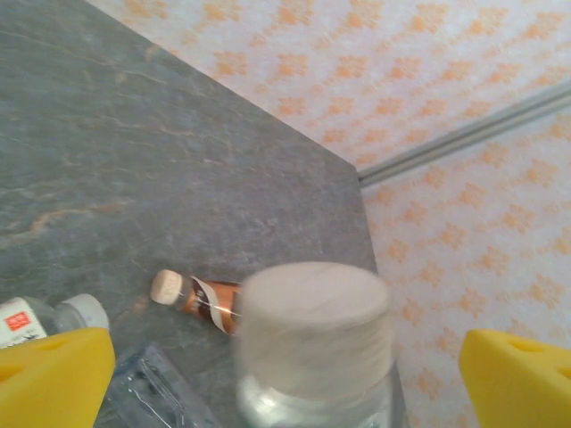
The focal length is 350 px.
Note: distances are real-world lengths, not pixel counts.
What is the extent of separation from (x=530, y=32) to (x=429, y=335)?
0.570 metres

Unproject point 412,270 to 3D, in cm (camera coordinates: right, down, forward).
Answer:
(29.4, 12.5, 78.3)

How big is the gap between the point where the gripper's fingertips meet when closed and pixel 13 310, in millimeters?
219

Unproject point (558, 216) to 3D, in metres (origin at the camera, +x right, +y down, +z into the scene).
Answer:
(0.503, 0.003, 0.631)

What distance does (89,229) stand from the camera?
323 millimetres

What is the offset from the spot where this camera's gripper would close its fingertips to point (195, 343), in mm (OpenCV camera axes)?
(-91, 102, 277)

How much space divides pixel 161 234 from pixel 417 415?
64.8 centimetres

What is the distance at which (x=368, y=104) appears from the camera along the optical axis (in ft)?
2.134

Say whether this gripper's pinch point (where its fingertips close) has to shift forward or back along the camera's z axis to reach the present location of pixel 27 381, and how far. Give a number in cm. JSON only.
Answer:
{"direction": "back", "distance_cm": 2.9}

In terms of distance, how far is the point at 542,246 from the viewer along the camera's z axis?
635 mm

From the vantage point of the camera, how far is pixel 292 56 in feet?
1.718

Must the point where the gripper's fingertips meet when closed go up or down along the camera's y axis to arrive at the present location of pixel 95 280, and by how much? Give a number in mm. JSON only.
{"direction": "down", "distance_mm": 24}

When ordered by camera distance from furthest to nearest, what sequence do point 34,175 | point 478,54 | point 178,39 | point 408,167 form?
1. point 408,167
2. point 478,54
3. point 178,39
4. point 34,175

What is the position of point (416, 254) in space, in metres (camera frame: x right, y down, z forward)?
(0.304, 0.089, 0.787)

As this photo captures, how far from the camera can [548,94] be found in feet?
2.159

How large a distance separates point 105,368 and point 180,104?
0.427 metres

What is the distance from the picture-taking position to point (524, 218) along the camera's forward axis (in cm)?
66.5

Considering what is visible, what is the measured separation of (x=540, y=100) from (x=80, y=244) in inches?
31.56

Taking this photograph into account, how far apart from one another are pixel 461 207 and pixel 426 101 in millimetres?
244

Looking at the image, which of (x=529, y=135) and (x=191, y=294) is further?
(x=529, y=135)

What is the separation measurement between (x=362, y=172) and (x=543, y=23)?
17.61 inches

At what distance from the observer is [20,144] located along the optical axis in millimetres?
300

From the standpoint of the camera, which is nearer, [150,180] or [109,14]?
[150,180]

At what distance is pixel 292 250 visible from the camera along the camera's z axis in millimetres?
555

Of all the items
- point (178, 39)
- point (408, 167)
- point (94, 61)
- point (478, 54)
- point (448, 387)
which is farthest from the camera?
point (408, 167)

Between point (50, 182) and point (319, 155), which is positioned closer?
point (50, 182)

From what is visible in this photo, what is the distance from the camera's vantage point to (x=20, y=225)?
11.09 inches
